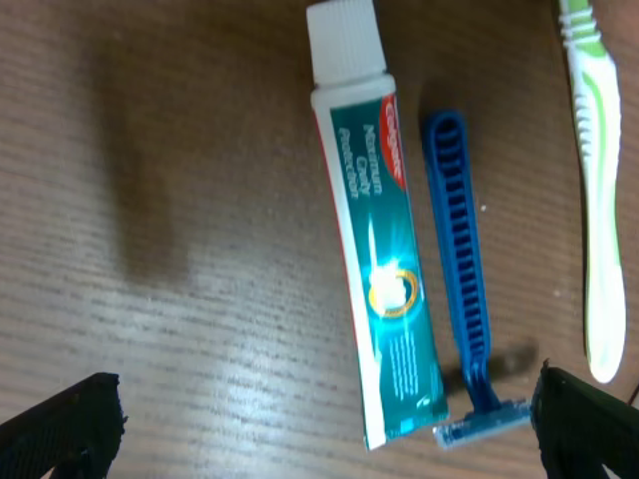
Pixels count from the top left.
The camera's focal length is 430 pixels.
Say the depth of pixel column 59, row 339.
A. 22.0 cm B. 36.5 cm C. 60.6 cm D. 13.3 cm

D.

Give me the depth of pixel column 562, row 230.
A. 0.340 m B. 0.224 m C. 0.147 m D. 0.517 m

C.

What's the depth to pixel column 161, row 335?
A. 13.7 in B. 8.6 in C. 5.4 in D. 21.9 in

C.

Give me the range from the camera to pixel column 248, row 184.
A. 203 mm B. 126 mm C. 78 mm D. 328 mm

B.

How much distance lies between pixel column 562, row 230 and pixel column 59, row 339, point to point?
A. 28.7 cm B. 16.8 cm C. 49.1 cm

B.

